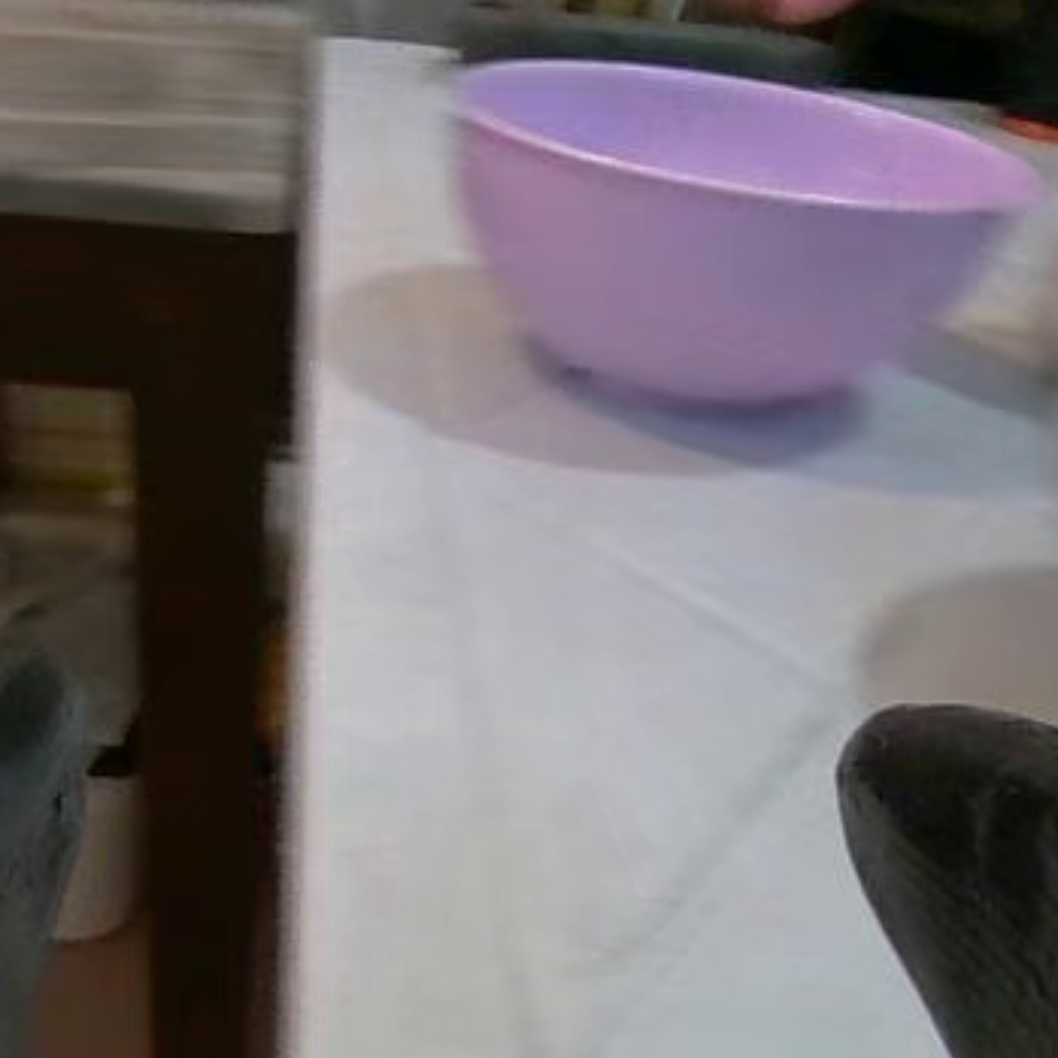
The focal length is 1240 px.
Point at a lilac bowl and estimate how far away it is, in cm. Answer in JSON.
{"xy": [732, 222], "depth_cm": 24.8}
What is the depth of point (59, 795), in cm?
9.2
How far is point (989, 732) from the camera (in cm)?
9.0
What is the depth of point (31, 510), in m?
1.022
